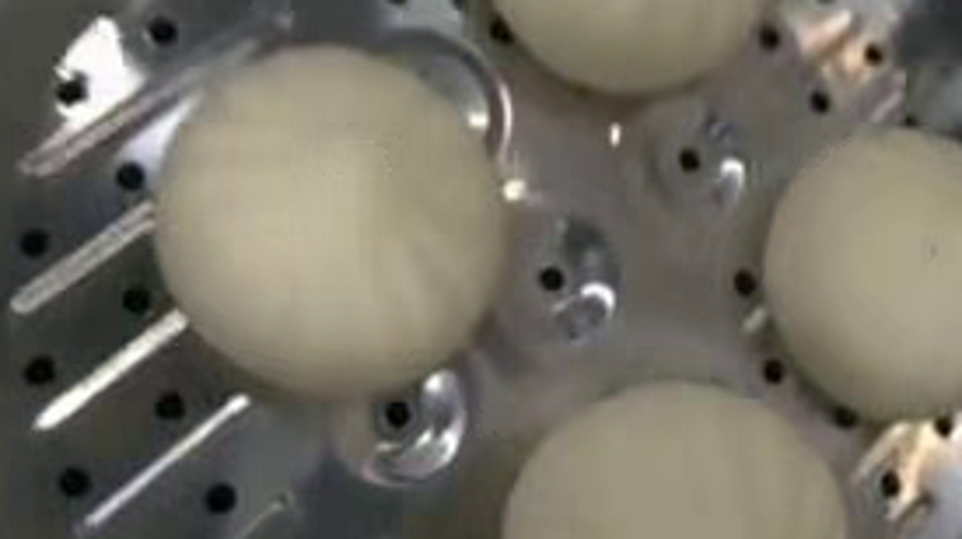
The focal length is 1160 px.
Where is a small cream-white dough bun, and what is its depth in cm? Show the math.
Pixel: (334, 232)
Endpoints: (192, 116), (471, 333)
Size in the image = √((471 − 192)² + (333 − 116)²) = 353 px
Actual size ≈ 6.9 cm
Distance from the camera = focal length × actual size / size in the image = 1160 × 6.9 / 353 = 22.7 cm
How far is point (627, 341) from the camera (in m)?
0.288
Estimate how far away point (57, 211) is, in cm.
25.4
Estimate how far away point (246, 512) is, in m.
0.257
